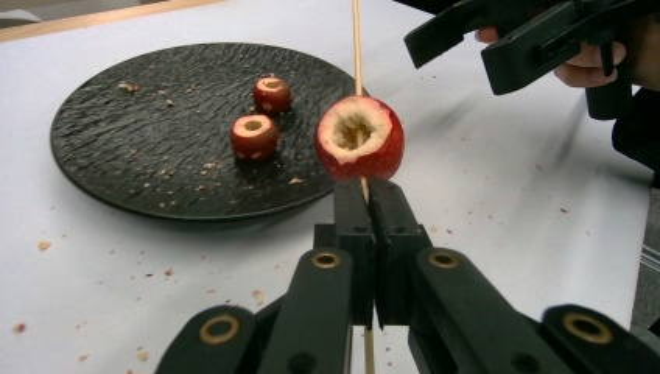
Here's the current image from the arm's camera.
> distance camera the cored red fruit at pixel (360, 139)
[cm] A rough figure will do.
10
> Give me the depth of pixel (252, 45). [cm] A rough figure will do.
30
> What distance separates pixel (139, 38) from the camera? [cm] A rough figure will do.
34
